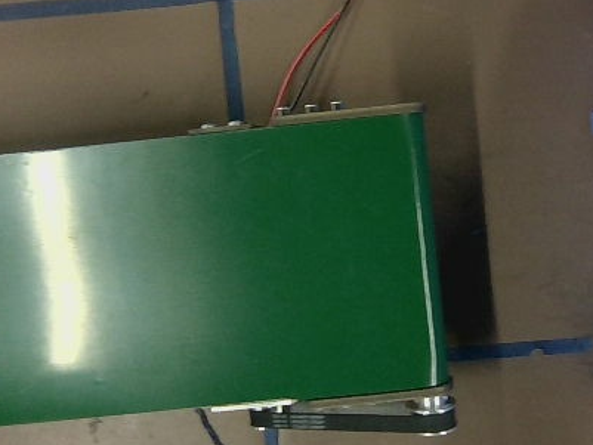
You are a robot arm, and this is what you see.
Input: Estimate the distance from the camera to the point at (466, 101).
Options: 595 mm | 418 mm | 294 mm | 848 mm
Output: 418 mm
Input: Given the point at (426, 287) and the point at (34, 130), return the one closer to the camera.
Options: the point at (426, 287) | the point at (34, 130)
Output: the point at (426, 287)
Input: Depth of the point at (243, 444) from the viewer?
Options: 127 mm | 880 mm | 462 mm | 242 mm
Output: 462 mm
